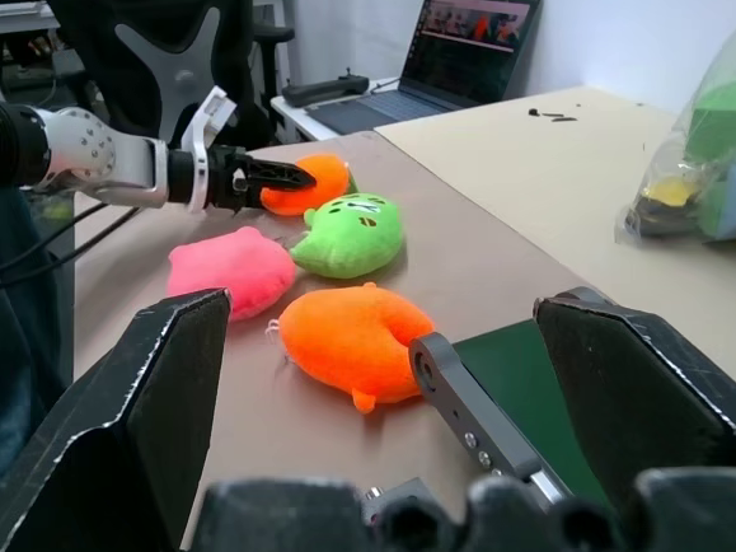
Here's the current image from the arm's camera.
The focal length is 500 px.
**The toy @ x=331, y=172 — depth?**
Roughly 51.1 cm from the viewpoint.

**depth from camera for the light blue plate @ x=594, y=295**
I can't find the light blue plate in this picture.

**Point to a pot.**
I can't see the pot here.

